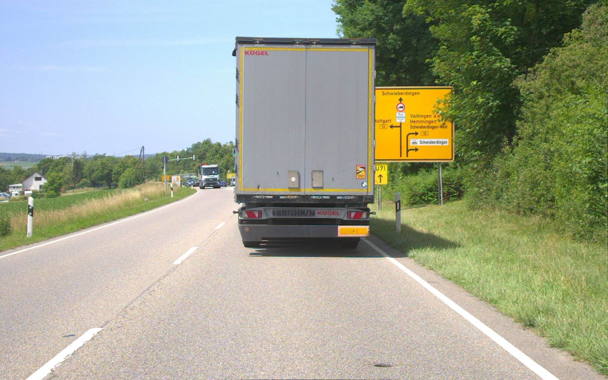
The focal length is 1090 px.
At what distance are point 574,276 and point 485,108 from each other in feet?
66.6

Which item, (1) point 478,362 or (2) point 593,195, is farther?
(2) point 593,195

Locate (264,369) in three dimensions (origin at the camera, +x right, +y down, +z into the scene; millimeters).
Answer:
(-293, 1441, 8597)

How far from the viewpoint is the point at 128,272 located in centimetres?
1735

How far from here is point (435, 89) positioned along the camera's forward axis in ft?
144

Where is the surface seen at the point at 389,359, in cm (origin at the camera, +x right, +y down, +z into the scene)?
(74, 144, 908)

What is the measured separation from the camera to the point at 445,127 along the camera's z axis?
4381cm

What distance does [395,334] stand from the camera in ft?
34.5

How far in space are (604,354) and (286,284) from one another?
22.2 feet

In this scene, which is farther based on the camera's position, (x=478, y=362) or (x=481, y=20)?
(x=481, y=20)

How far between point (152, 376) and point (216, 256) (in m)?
11.9

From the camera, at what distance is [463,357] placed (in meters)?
9.32

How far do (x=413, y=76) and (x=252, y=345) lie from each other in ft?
137

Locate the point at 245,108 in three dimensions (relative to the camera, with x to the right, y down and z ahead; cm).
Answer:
(-97, -133, 1866)

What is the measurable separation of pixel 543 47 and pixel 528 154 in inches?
194

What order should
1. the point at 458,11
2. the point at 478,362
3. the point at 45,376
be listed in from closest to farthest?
the point at 45,376 → the point at 478,362 → the point at 458,11

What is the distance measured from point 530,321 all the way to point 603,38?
15.8m

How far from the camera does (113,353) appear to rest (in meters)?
9.25

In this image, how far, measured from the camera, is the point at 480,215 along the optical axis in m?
34.6

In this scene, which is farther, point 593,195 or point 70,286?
point 593,195

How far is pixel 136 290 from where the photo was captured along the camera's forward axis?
14.5 metres

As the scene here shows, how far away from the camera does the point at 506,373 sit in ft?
27.8

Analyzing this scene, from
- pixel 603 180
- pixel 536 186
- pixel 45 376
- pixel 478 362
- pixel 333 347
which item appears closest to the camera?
pixel 45 376
